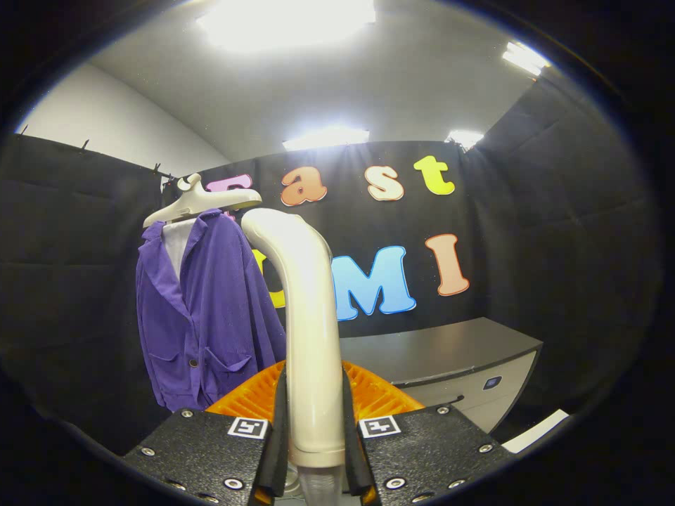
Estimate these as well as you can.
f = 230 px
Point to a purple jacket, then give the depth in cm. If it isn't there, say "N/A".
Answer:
(207, 316), 40.3 centimetres
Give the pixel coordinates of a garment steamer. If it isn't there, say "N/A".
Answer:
(306, 310)
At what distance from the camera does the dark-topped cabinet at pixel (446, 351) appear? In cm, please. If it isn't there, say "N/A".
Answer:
around 42.9 centimetres
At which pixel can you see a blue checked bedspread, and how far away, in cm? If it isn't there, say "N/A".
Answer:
N/A
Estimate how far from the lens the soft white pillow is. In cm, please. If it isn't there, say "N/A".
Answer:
N/A
